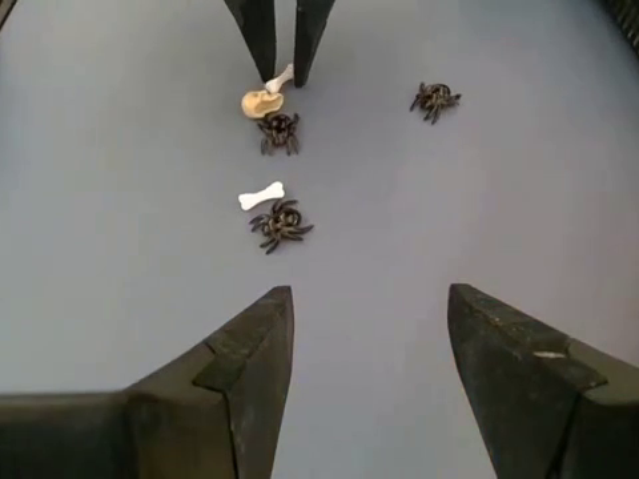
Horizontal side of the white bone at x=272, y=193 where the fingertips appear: right
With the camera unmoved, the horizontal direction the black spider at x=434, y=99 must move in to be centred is left.
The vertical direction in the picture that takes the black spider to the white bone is down.
